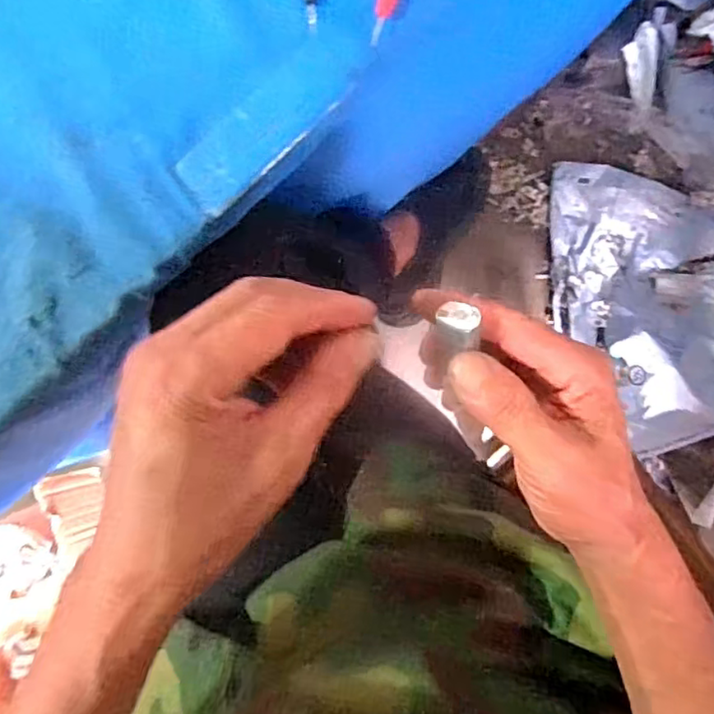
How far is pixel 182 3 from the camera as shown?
38.0 cm

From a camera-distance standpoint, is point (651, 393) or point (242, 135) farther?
point (651, 393)

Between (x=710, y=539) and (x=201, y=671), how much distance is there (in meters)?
0.77

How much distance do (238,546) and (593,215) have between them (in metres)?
0.83

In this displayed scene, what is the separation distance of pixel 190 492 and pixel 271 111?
23.2 cm

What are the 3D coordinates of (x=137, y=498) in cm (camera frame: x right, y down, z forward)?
(-7.7, 4.9, 23.7)

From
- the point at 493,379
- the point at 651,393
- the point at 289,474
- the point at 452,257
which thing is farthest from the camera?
the point at 452,257

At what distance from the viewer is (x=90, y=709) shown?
25.1 centimetres

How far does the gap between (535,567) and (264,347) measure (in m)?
0.24

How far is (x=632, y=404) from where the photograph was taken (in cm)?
89.1

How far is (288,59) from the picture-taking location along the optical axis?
0.36 meters

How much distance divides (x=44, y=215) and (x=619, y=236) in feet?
2.64

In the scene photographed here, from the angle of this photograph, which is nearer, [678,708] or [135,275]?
[678,708]

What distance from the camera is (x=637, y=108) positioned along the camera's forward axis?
33.33 inches

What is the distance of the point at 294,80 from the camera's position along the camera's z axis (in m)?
0.36

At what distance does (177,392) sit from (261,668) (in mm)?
200

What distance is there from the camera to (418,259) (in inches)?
32.12

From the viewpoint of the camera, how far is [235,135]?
1.206 ft

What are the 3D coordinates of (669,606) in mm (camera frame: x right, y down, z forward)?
(141, 111, 287)

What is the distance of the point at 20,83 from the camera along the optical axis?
394 millimetres

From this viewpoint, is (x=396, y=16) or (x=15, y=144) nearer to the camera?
(x=396, y=16)

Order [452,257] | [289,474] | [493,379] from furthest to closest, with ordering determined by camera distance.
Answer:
[452,257]
[493,379]
[289,474]

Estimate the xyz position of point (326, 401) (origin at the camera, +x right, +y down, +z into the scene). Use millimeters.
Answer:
(-12, 17, 258)
